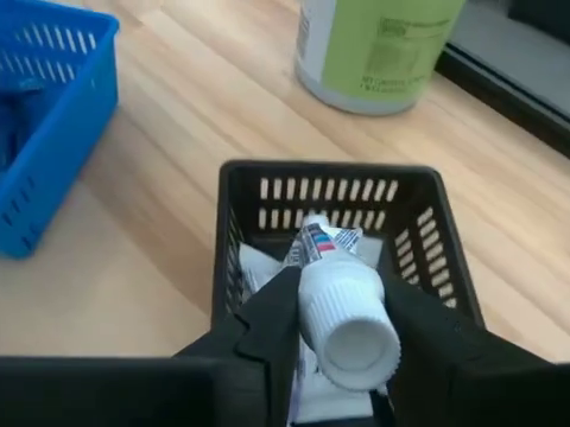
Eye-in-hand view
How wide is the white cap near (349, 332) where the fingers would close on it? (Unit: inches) Somewhere near 0.7 inches.
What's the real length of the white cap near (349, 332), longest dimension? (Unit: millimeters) Around 30 millimeters, longest side.
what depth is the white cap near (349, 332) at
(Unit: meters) About 0.076 meters.
